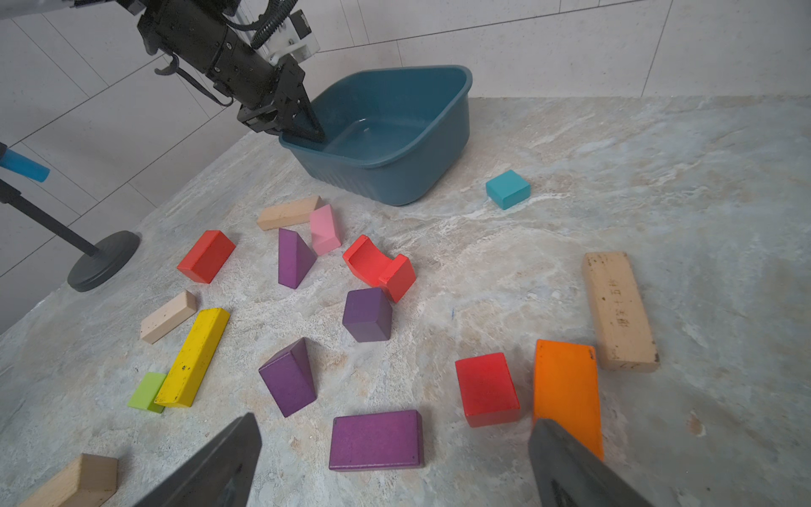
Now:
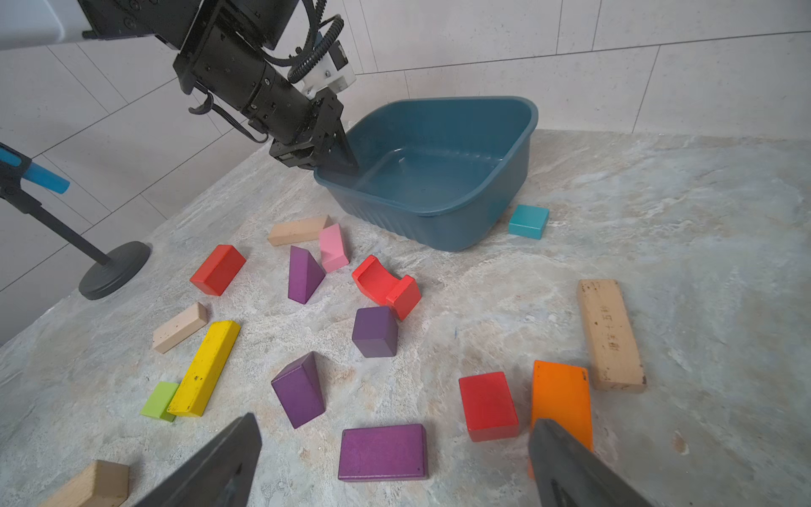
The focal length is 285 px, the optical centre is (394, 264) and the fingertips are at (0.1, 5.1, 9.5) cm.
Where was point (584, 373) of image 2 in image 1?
[591, 352]
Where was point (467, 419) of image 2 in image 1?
[465, 404]
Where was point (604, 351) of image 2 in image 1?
[612, 328]
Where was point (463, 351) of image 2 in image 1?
[460, 332]
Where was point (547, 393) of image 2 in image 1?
[551, 375]
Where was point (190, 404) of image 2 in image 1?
[178, 394]
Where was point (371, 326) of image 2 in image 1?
[363, 308]
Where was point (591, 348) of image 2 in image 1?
[598, 326]
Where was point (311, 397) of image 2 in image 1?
[302, 385]
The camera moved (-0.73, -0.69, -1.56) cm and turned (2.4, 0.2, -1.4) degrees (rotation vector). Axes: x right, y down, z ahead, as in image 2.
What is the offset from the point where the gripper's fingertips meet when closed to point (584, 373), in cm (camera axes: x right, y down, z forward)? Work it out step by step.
In image 1: (591, 352)
Lens distortion: small
Without the rotation = (591, 352) rotated by (-2.4, -0.2, 1.4) degrees = (590, 370)
Disparity in x = 590 - 584 = 6 px, too small to triangulate
Estimated depth ~ 17.0 cm
Right of the camera ~ 11.4 cm
Down from the camera ~ 6.1 cm
From the fingertips = (right, down, depth) - fingertips = (11.4, 6.1, 17.0) - (0.1, 5.1, 9.5) = (11.3, 1.0, 7.5) cm
Between the fingers? no
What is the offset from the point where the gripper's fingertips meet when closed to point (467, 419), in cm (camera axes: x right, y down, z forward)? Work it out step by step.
In image 1: (465, 404)
Lens distortion: small
Without the rotation = (465, 404) rotated by (-2.4, -0.2, 1.4) degrees = (462, 421)
Disparity in x = 462 - 467 = -5 px, too small to triangulate
Estimated depth ~ 17.5 cm
Right of the camera ~ 4.5 cm
Down from the camera ~ 8.9 cm
From the fingertips = (right, down, depth) - fingertips = (4.5, 8.9, 17.5) - (0.1, 5.1, 9.5) = (4.4, 3.8, 8.0) cm
Between the fingers? no
